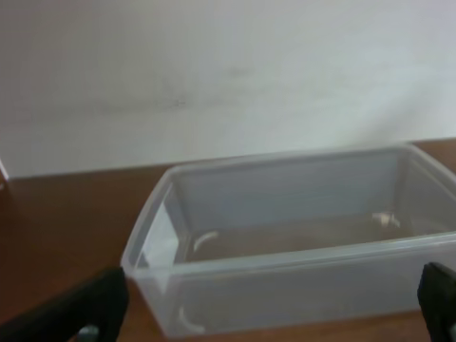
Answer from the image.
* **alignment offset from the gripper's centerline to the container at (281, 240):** 1 centimetre right; 18 centimetres down
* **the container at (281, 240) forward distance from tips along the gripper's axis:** 25 centimetres
